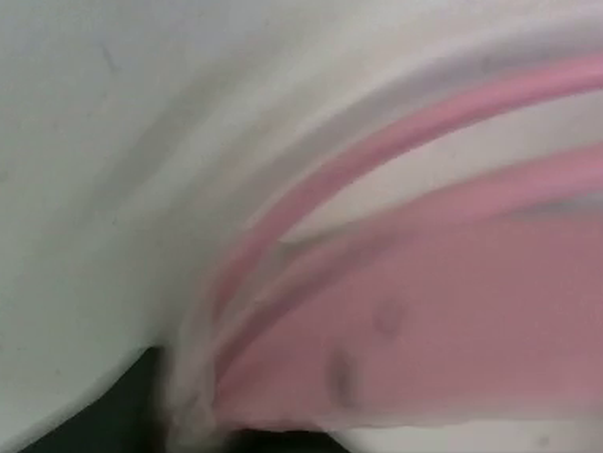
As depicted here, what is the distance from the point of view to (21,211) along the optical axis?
0.121 metres

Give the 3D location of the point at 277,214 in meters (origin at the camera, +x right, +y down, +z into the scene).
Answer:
(-0.005, -0.002, 0.114)

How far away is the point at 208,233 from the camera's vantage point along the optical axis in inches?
5.01

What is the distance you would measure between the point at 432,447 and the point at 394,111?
9.7 centimetres

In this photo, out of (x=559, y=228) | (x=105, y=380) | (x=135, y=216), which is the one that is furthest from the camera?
(x=105, y=380)

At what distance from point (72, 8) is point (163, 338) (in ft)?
0.254

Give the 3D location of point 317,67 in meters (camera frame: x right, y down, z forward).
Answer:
(0.002, -0.027, 0.110)

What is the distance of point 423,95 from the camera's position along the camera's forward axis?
4.32 inches

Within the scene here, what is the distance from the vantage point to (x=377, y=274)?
10.0 centimetres

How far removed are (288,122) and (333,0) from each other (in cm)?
2.1

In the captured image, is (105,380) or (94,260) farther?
(105,380)

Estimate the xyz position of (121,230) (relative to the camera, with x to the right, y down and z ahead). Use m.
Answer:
(-0.037, 0.001, 0.126)

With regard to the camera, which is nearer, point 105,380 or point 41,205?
point 41,205

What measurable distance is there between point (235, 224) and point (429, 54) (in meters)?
0.047

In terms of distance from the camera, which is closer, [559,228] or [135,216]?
[559,228]

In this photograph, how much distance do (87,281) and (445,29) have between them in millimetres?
87

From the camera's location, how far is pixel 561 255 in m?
0.100

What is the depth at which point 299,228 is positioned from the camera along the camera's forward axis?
0.359 ft

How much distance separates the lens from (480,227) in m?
0.102

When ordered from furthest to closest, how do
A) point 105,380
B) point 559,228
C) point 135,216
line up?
point 105,380 > point 135,216 > point 559,228

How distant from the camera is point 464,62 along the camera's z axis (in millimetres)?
109

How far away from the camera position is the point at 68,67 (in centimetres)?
10.5
